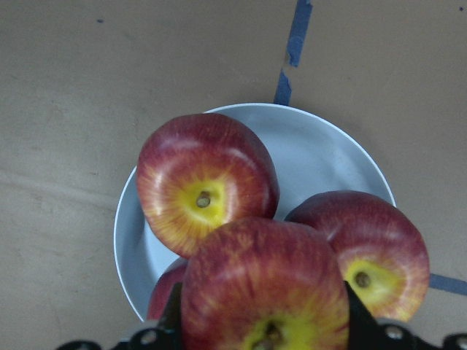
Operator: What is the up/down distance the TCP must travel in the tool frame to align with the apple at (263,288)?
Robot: 25 mm up
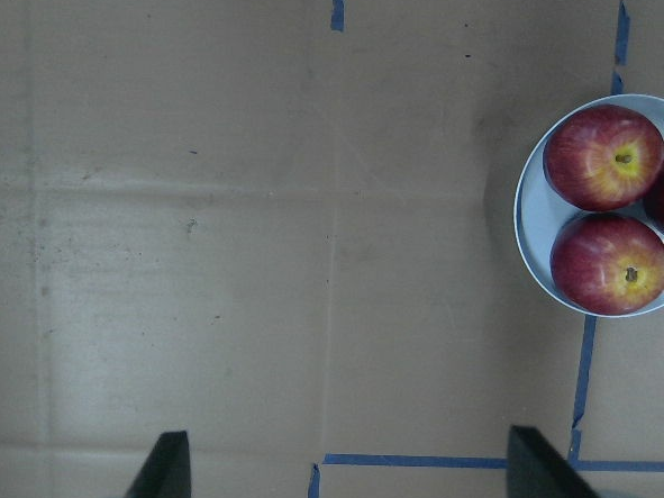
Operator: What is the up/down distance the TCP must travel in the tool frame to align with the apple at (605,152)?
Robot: 108 mm up
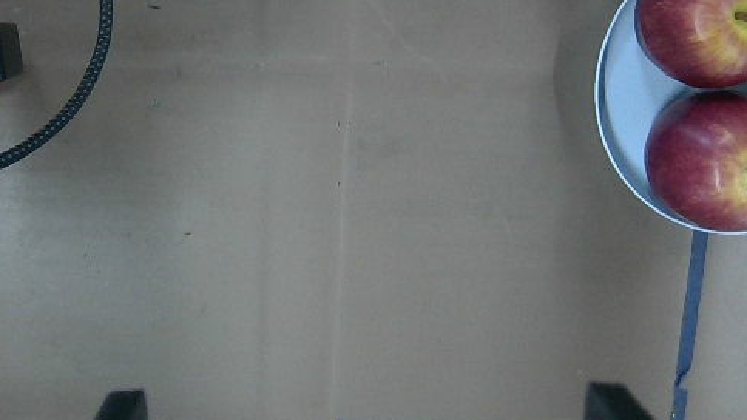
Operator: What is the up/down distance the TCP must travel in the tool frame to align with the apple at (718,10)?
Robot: 106 mm up
